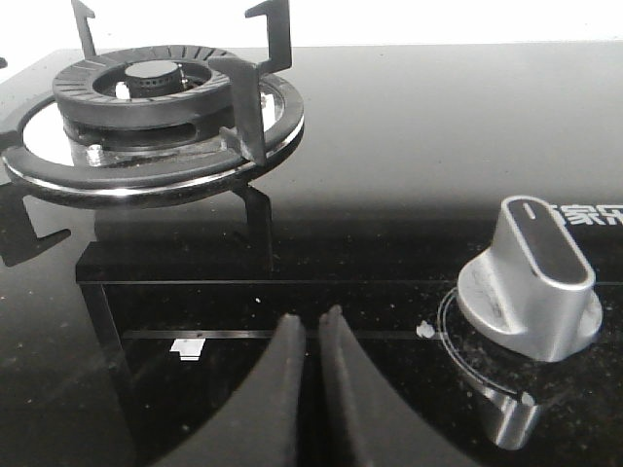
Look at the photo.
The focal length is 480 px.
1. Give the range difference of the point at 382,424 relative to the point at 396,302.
-0.112 metres.
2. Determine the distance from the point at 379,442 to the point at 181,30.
0.571 metres.
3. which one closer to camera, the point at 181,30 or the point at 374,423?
The point at 374,423.
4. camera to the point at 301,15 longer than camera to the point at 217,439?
Yes.
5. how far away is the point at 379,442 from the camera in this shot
0.067 metres.
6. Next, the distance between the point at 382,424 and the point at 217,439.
0.024 metres.
